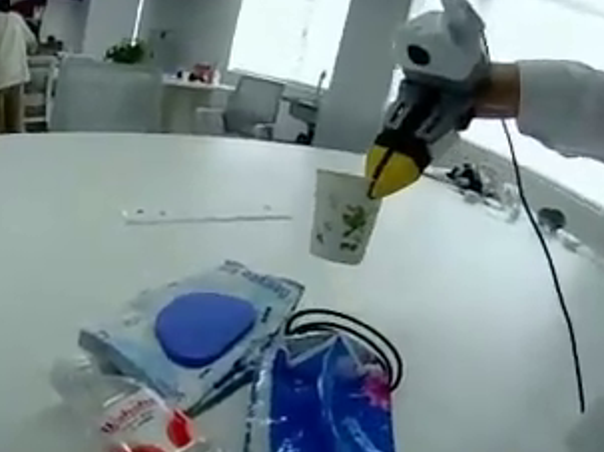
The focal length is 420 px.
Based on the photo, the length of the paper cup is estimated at 3.2 inches.
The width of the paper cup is 2.2 inches.
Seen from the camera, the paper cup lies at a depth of 14.3 inches.
